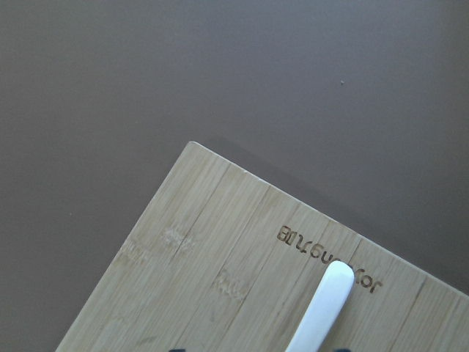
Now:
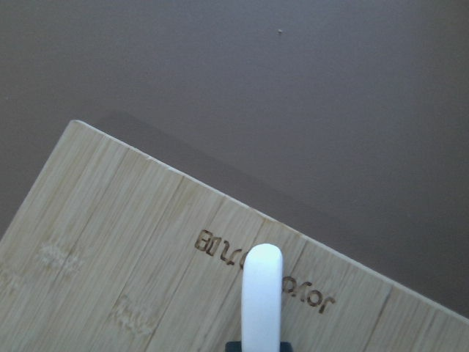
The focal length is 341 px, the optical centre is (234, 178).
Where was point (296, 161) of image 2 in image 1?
[351, 180]
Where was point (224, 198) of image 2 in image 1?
[300, 203]
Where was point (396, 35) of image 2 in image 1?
[431, 88]
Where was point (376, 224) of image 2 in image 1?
[413, 231]
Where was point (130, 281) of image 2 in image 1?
[228, 260]
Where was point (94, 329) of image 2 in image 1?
[202, 293]
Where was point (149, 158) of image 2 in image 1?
[245, 172]
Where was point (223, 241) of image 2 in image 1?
[298, 235]
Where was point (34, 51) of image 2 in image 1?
[158, 89]
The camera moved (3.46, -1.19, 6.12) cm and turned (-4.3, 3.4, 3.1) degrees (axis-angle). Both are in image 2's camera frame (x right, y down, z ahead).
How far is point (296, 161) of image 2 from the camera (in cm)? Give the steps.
Same point in image 1: (351, 180)
Lens distortion: small
Without the rotation = (351, 180) rotated by (4.3, -3.4, -3.1) degrees = (328, 149)
Parallax in x = 328 − 296 = 32 px
Pixels from centre = 328 − 234 = 94 px
Depth = (focal length × move right − pixels from centre × move ahead) ÷ parallax = (341 × 3.46 − 94 × 6.12) ÷ 32 = (1179.86 − 575.28) ÷ 32 = 604.58 ÷ 32 = 18.9 cm
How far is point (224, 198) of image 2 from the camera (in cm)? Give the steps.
Same point in image 1: (300, 203)
Lens distortion: small
Without the rotation = (300, 203) rotated by (4.3, -3.4, -3.1) degrees = (280, 174)
Parallax in x = 280 − 224 = 56 px
Pixels from centre = 280 − 234 = 46 px
Depth = (focal length × move right − pixels from centre × move ahead) ÷ parallax = (341 × 3.46 − 46 × 6.12) ÷ 56 = (1179.86 − 281.52) ÷ 56 = 898.34 ÷ 56 = 16.0 cm
